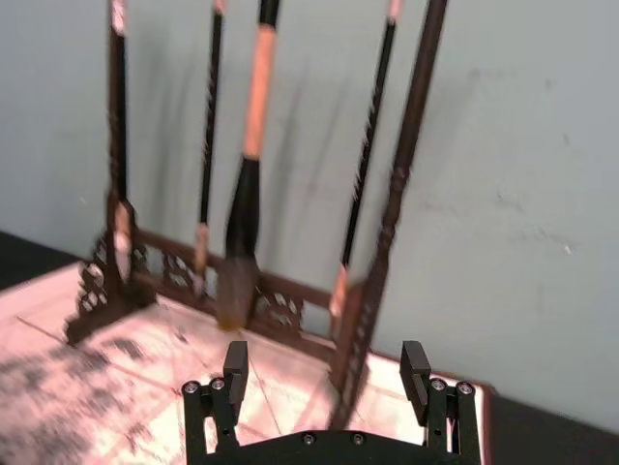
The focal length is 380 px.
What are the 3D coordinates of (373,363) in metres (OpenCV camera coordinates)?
(0.068, 0.133, 0.387)

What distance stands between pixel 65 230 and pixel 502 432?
57.2 cm

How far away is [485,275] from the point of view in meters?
0.362

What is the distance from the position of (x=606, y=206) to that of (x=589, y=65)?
11.5 cm

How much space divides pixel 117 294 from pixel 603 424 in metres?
0.486

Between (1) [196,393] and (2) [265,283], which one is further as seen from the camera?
(2) [265,283]

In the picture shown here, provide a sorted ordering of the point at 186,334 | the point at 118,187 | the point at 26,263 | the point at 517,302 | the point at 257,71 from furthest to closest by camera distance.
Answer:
the point at 26,263
the point at 186,334
the point at 517,302
the point at 118,187
the point at 257,71

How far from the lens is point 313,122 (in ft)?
1.244

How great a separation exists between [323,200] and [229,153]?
0.385 feet

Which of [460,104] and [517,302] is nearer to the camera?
[460,104]

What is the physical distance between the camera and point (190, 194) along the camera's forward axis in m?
0.451

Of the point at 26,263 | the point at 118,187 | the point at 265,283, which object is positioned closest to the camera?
the point at 265,283

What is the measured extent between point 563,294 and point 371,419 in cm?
20.7

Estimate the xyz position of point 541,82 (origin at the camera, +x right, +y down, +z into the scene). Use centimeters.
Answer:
(19.2, -12.3, 31.0)

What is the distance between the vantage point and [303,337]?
310 millimetres

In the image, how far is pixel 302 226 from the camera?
41.2 cm

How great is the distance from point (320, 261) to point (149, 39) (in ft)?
1.009

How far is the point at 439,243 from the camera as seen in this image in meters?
0.369

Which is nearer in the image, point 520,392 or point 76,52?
point 520,392

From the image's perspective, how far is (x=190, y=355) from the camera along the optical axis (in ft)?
1.186

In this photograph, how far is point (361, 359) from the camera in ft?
0.906

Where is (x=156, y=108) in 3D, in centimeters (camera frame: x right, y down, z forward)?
(-17.4, -14.2, 43.6)

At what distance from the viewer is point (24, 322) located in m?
0.372
